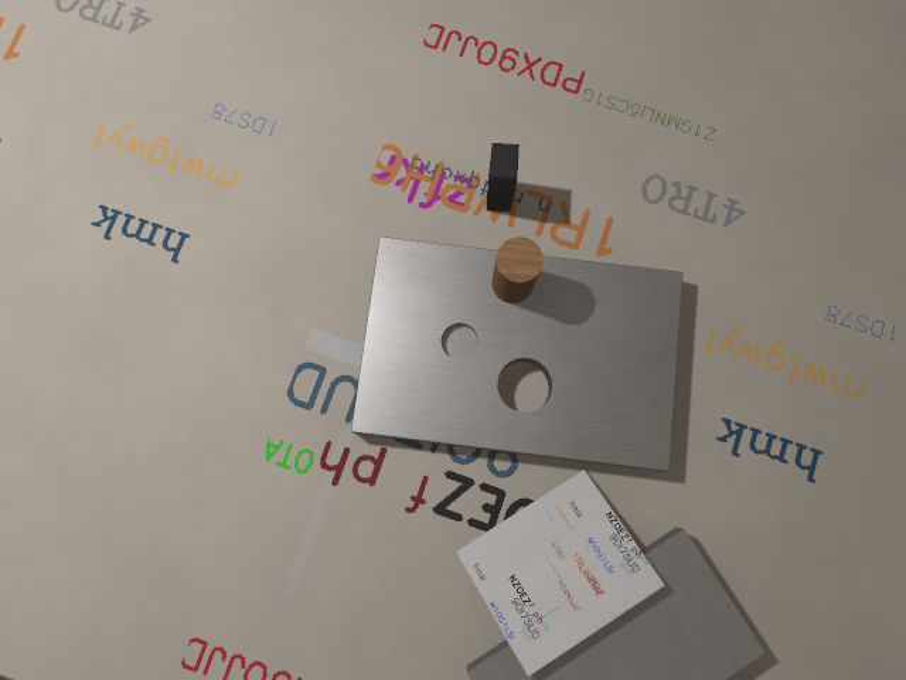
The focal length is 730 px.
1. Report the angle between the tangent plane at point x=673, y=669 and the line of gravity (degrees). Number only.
90
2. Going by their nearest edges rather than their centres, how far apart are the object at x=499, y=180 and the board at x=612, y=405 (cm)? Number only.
3
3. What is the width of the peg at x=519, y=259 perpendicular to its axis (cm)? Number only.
2
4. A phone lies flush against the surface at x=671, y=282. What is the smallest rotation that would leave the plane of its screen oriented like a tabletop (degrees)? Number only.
0
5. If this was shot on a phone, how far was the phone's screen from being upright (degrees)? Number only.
80
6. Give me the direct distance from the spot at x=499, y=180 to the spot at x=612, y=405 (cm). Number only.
14
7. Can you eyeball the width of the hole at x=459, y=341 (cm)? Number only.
2
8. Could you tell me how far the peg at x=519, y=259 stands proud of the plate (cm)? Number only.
5
